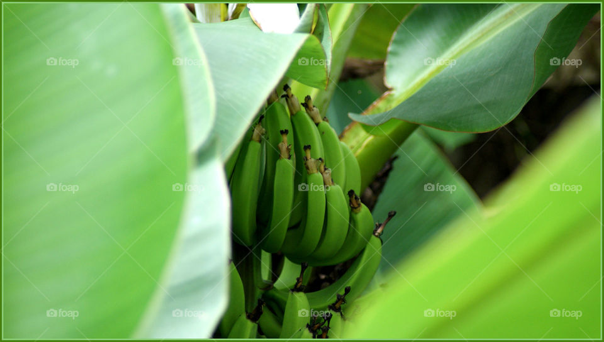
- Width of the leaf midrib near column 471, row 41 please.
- 2.2 cm
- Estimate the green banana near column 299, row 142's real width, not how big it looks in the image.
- 3.0 cm
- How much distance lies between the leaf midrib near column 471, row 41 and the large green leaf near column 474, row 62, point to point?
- 9.0 cm
